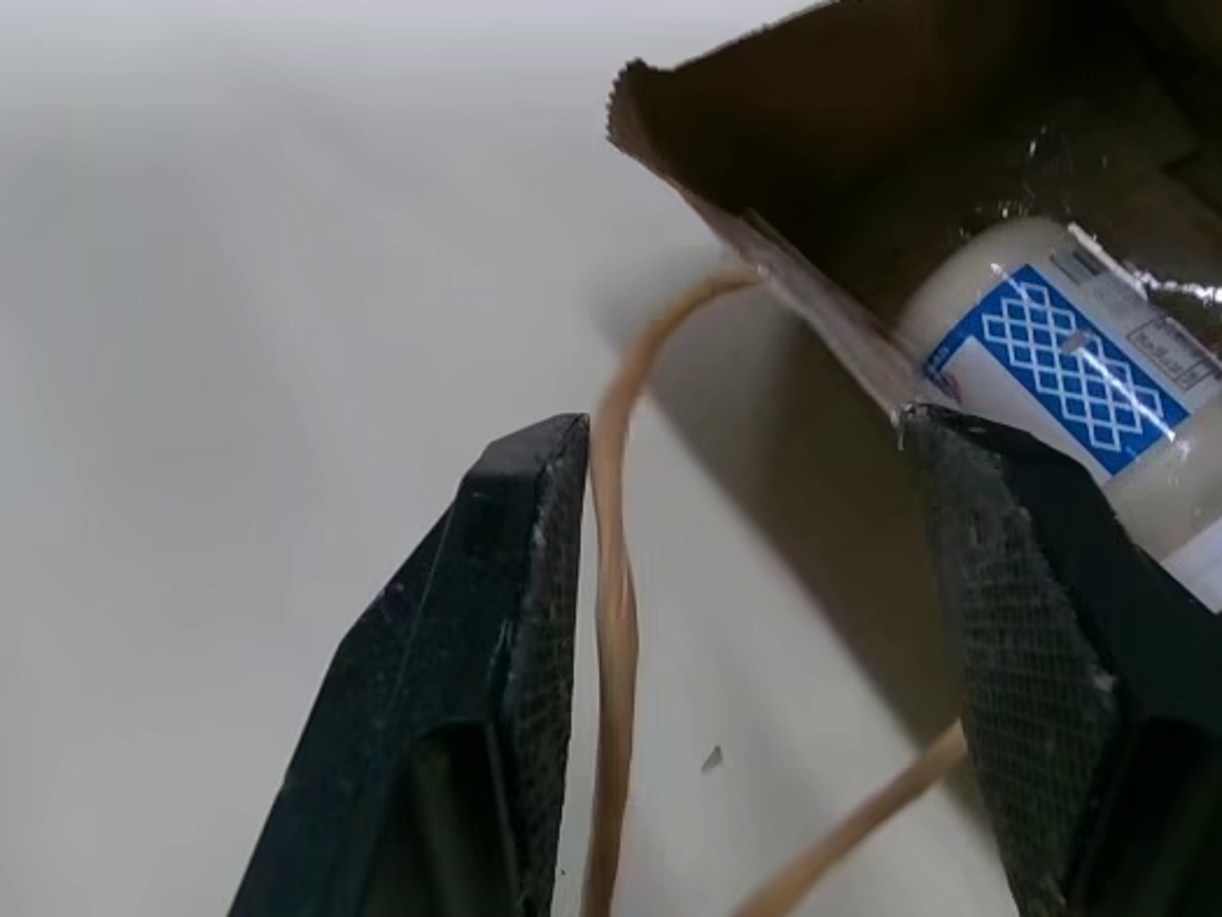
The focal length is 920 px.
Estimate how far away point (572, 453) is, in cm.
8.7
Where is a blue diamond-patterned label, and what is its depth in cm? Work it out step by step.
Location: (1087, 381)
Edge pixels: (972, 311), (1134, 459)
Apparent size = √((1134 − 972)² + (459 − 311)²) = 219 px
True size ≈ 3.9 cm
Distance from the camera = focal length × true size / apparent size = 920 × 3.9 / 219 = 16.4 cm
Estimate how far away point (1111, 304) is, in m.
0.173
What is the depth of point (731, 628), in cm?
17.7
